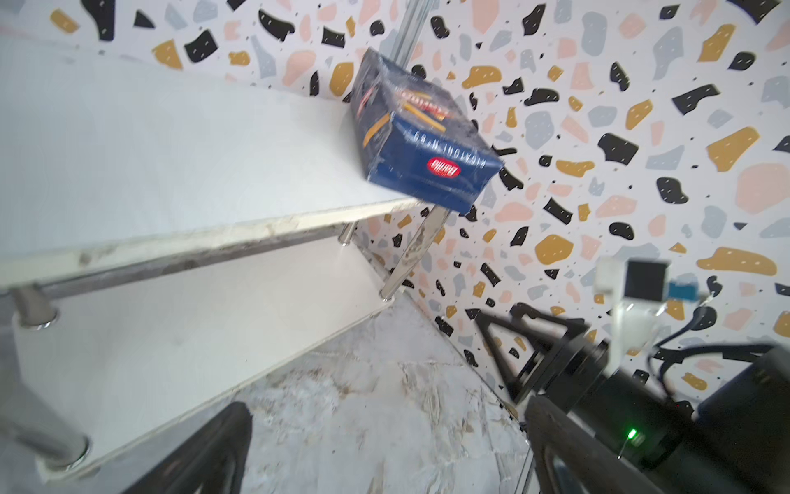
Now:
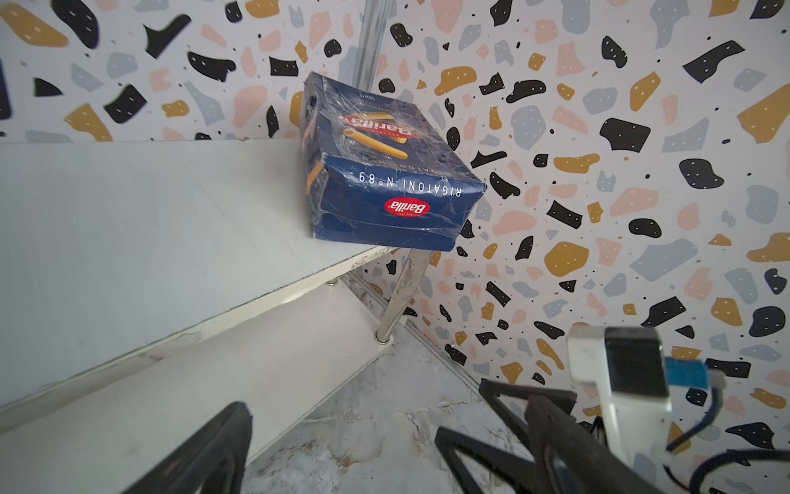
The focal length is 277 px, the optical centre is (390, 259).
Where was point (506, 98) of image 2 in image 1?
[524, 101]
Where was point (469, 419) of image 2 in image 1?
[451, 377]
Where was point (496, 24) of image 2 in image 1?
[526, 33]
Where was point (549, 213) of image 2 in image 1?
[546, 207]
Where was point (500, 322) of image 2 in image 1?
[488, 300]
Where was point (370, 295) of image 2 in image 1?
[374, 263]
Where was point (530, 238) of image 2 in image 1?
[525, 228]
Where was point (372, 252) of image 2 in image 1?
[407, 201]
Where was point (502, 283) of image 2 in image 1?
[495, 265]
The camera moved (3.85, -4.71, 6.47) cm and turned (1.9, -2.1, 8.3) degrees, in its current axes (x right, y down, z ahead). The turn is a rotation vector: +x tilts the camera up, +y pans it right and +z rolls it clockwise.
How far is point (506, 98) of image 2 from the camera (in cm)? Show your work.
Same point in image 1: (524, 101)
Lens distortion: small, but non-square pixels can throw off triangulation
Depth by eye ≈ 45.1 cm
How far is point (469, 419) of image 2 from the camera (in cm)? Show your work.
Same point in image 1: (451, 377)
Lens distortion: small, but non-square pixels can throw off triangulation
Depth by eye ≈ 53.3 cm
